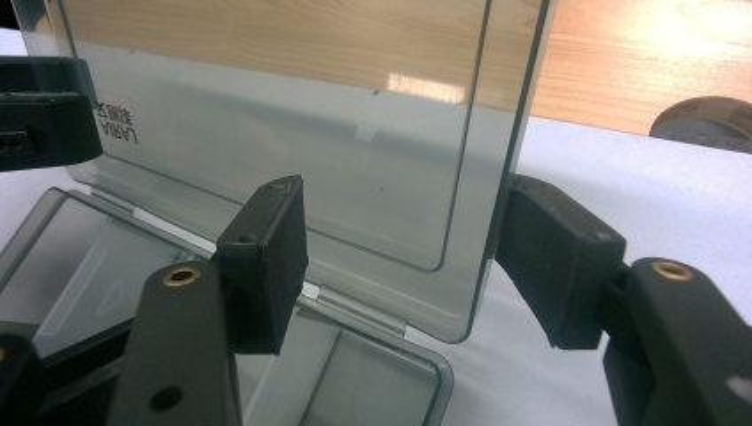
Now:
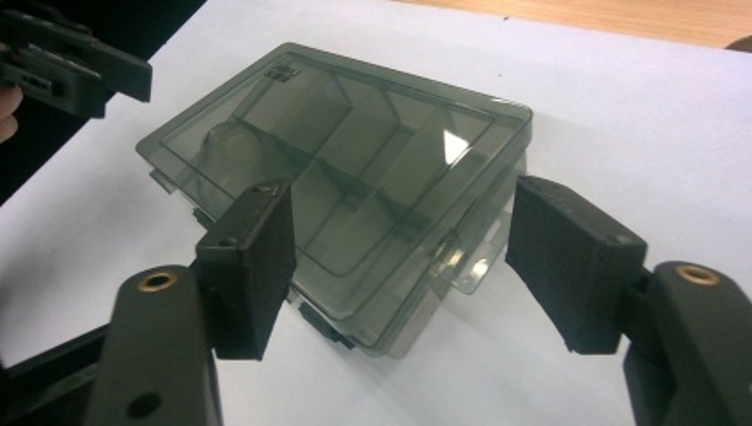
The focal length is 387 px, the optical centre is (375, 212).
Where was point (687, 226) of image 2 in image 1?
out of view
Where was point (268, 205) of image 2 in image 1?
on the gripper
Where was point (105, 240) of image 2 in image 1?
out of view
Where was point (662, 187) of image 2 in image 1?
hidden
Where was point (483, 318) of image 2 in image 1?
out of view
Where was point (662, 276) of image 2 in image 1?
on the gripper
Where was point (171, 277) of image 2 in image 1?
on the gripper
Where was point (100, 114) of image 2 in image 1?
moved
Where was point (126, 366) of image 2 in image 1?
on the gripper
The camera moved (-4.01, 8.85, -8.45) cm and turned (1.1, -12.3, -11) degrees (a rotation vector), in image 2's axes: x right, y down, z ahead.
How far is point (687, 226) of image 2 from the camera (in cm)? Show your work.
Same point in image 1: out of view, so can't triangulate
Estimated depth ≈ 17.5 cm
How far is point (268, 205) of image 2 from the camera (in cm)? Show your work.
Same point in image 1: it moves with the camera, so can't triangulate
Estimated depth ≈ 8.9 cm
